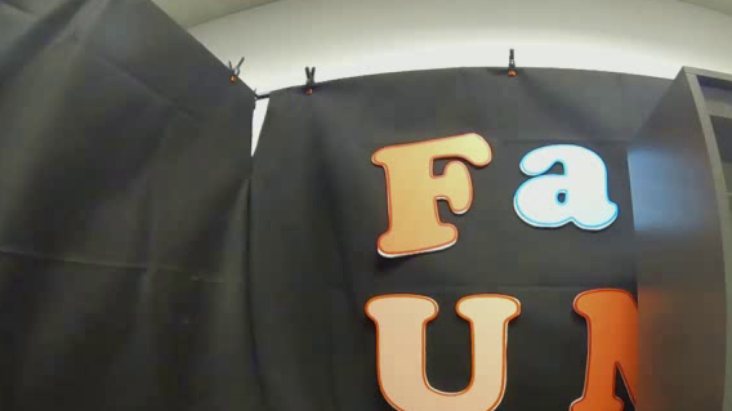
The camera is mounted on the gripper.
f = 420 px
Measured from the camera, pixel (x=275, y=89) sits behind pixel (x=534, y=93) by 26.9 cm.
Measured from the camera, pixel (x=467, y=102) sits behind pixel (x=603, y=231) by 24.9 cm.
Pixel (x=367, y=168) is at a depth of 104.7 cm.
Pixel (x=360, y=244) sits 97.4 cm from the camera.
